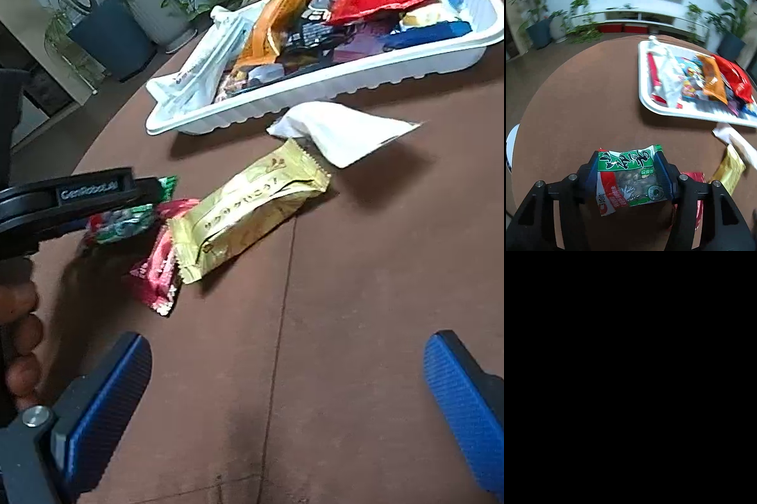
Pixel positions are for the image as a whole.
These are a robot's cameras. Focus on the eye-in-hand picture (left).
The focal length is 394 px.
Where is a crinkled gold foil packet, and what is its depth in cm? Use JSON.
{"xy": [254, 214], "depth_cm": 19.7}
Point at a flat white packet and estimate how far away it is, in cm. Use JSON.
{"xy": [343, 131], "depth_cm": 18.6}
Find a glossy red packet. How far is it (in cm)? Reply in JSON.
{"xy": [156, 265], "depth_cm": 21.5}
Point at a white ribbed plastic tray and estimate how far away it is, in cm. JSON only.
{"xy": [350, 77], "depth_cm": 22.3}
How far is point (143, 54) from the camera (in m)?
2.224
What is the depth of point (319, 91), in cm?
24.0
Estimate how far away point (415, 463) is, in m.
0.116
